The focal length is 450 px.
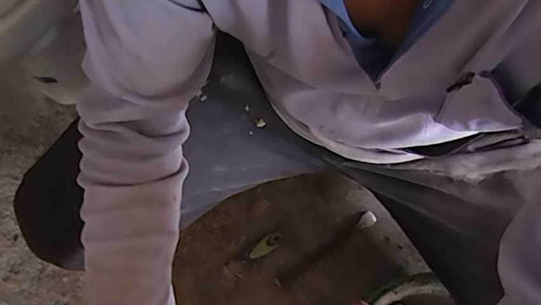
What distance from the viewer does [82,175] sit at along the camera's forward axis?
0.390m

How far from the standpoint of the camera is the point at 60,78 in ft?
2.514

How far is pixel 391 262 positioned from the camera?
0.768 m

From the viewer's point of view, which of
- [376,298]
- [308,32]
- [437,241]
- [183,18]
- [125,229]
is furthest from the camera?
[376,298]

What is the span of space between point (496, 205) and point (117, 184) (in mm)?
379

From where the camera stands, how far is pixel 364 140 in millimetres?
423

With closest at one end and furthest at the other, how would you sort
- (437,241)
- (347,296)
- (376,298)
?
(437,241), (376,298), (347,296)

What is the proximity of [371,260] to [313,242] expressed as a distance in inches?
4.05

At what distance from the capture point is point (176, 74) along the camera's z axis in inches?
13.82

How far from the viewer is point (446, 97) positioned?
32.9 cm

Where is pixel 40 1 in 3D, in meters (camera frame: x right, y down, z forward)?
(-0.239, -0.157, 0.471)

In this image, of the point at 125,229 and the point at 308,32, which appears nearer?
the point at 308,32

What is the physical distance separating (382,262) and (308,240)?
0.130 m

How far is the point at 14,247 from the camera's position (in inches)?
30.73

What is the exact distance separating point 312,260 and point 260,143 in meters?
0.325

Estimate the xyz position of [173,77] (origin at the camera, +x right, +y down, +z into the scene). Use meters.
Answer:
(-0.076, -0.058, 0.352)

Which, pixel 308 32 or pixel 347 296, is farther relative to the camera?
pixel 347 296

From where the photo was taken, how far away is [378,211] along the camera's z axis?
78.7cm

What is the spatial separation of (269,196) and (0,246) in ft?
1.576

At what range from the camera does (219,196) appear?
54.2 cm

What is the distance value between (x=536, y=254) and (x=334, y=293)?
52.2 centimetres

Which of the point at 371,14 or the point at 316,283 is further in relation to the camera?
the point at 316,283

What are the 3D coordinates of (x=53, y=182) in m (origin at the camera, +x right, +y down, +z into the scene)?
(-0.238, 0.032, 0.495)
